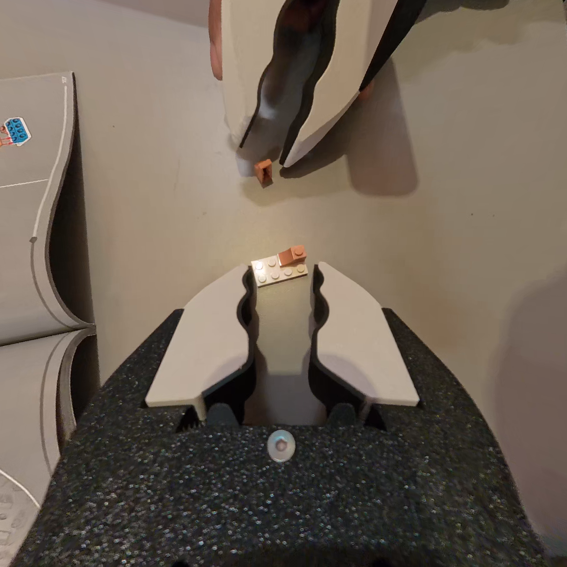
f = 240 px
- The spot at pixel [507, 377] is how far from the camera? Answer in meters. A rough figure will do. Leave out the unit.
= 0.14
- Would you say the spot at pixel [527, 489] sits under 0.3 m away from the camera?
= yes
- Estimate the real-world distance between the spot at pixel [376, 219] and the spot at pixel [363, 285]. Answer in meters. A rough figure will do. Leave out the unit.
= 0.05
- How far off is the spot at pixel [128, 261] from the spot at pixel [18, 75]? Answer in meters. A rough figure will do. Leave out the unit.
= 0.16
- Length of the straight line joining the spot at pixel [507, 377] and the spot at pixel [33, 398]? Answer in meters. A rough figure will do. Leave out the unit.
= 0.25
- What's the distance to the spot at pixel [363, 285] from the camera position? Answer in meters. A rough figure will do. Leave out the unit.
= 0.15
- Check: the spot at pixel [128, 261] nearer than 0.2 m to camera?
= yes
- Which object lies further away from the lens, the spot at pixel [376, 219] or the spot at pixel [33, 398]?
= spot at pixel [376, 219]
